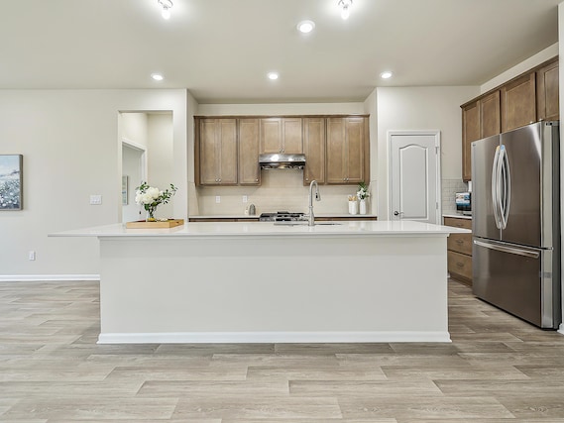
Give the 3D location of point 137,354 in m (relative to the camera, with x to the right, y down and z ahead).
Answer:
(-1.03, 1.01, 2.60)

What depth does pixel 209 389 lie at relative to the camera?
2086mm

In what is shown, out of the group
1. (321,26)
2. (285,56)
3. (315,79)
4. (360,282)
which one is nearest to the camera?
(360,282)

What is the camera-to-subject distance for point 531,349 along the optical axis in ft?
8.50

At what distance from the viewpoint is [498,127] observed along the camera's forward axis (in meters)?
4.12

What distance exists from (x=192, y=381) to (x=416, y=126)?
4306mm

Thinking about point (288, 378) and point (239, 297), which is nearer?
point (288, 378)

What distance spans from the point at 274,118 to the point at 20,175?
3.62 meters

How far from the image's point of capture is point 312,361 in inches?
96.1

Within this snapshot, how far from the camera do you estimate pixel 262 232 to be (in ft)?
8.78

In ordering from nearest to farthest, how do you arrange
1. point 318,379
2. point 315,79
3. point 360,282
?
point 318,379
point 360,282
point 315,79

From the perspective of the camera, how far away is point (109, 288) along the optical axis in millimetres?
2808

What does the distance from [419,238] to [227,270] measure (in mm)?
1485

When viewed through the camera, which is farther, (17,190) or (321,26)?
(17,190)

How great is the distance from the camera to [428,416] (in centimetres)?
179

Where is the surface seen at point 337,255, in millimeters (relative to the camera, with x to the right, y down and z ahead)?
(425, 333, 2785)

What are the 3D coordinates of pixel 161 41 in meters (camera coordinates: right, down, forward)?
(-1.18, -1.66, 3.57)

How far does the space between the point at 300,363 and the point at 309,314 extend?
0.44 metres

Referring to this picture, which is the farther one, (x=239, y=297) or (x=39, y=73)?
(x=39, y=73)

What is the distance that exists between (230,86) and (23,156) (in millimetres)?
3031

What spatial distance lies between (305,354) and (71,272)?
13.2ft

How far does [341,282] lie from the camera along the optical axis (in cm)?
278

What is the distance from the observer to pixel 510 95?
387 centimetres
